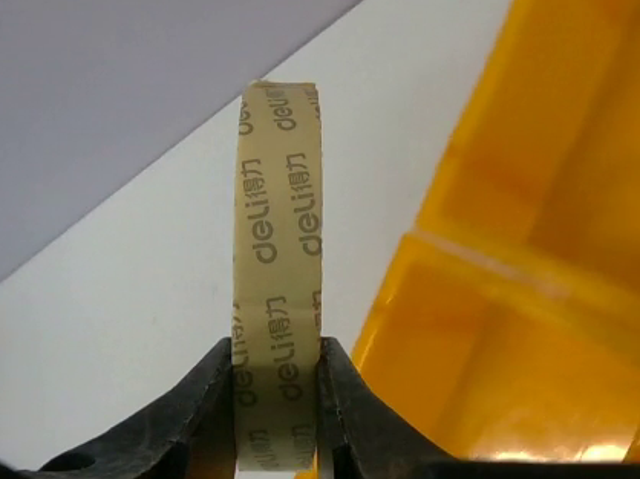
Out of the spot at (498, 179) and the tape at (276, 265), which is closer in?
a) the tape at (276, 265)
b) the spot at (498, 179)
a
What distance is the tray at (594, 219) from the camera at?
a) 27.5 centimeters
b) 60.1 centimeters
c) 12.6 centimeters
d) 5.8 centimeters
a
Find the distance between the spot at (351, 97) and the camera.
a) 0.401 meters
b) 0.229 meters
a
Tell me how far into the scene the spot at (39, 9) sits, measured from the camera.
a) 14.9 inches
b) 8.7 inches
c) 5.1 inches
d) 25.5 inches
a
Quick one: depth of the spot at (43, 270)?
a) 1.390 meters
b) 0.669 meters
b
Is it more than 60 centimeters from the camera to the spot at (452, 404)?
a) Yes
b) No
b
